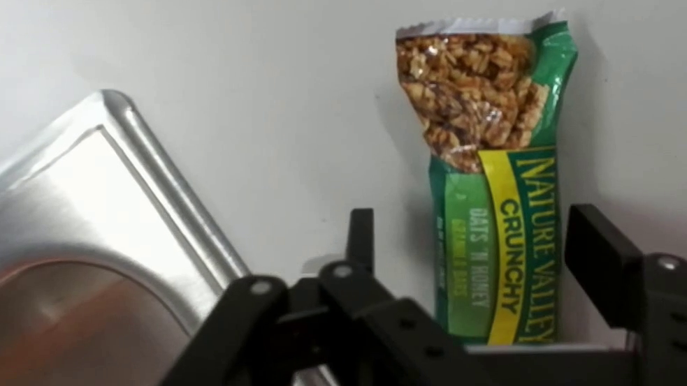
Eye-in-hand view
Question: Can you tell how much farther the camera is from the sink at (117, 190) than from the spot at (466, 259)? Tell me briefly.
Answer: by 3.6 cm

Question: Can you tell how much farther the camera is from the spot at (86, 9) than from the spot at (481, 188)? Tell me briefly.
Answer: by 3.4 cm

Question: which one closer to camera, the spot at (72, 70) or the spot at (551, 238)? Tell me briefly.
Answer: The nearer one is the spot at (551, 238).

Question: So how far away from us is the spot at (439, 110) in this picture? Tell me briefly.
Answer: Maybe 15.0 cm.

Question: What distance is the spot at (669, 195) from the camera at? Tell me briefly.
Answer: Estimated at 16.8 cm.

